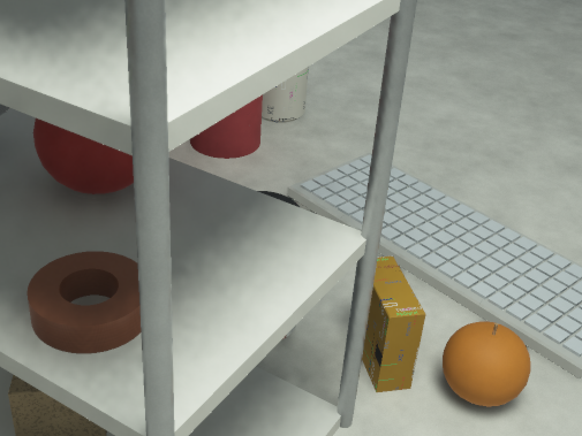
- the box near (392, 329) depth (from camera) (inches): 24
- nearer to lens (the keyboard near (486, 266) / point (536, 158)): keyboard near (486, 266)
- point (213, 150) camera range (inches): 38
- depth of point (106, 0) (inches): 16
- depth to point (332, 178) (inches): 36
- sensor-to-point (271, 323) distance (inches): 18
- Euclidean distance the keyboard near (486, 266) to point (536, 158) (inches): 11
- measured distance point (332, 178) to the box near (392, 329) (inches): 12
